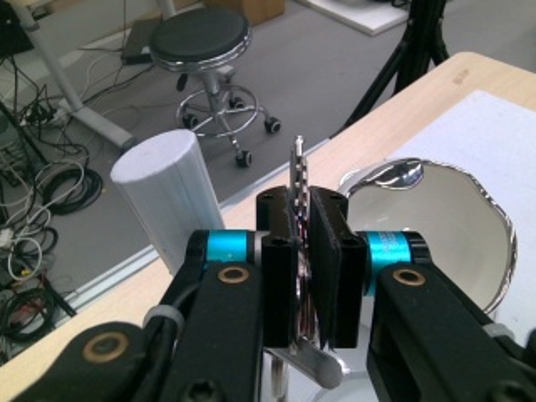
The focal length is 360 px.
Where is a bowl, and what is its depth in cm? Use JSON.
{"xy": [444, 226], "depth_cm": 28.8}
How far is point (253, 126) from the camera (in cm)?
151.1
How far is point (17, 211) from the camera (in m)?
1.299
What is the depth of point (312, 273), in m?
0.094
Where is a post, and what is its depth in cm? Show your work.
Location: (159, 193)
Endpoints: (143, 140), (198, 228)
Size in the image = sqrt((198 - 143)**2 + (228 - 140)**2) = 104 px
Actual size ~ 2.4 cm
Distance = focal length * actual size / size in the image = 360 * 2.4 / 104 = 8.3 cm
